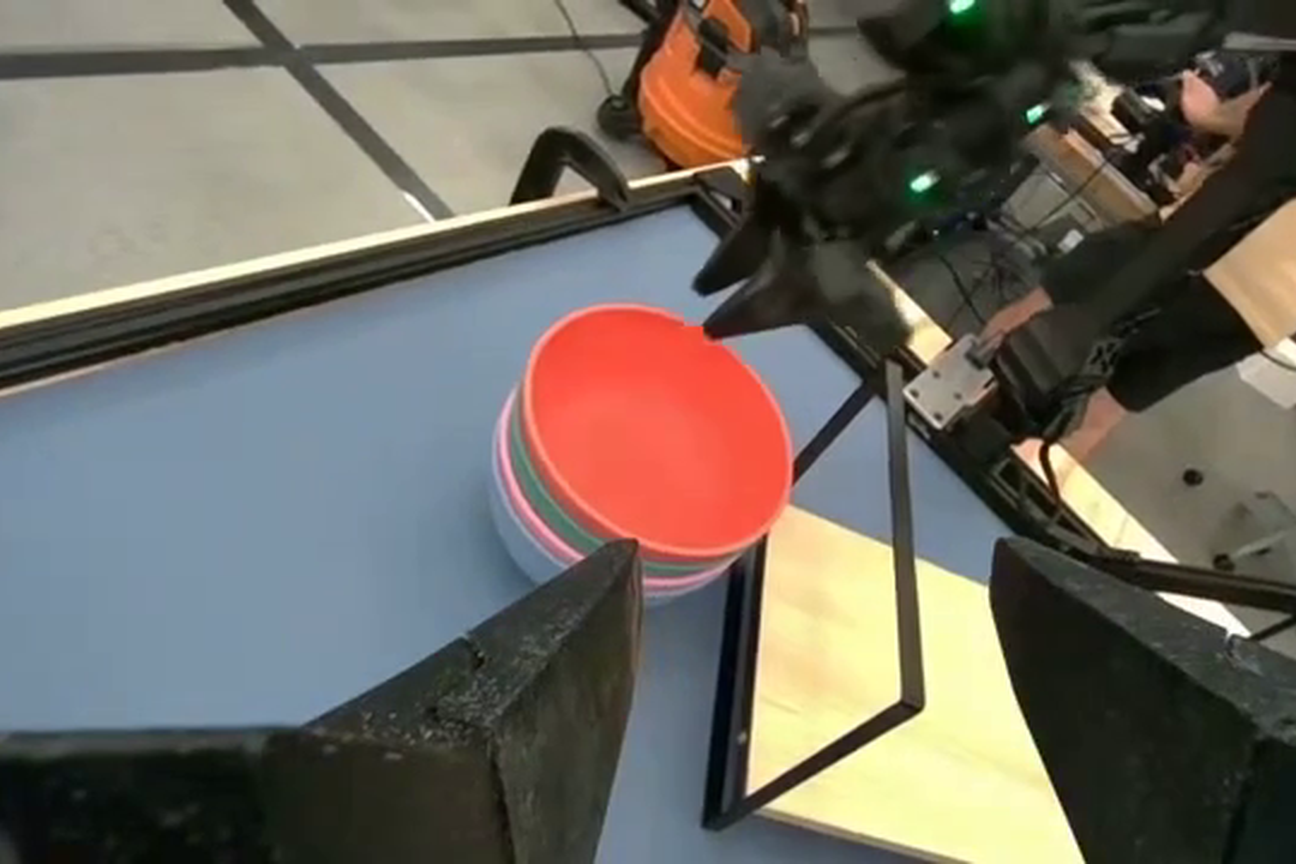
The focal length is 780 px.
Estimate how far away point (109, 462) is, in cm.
35.5
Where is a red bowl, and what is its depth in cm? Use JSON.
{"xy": [654, 418], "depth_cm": 44.2}
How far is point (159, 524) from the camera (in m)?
0.350
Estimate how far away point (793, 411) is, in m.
0.653
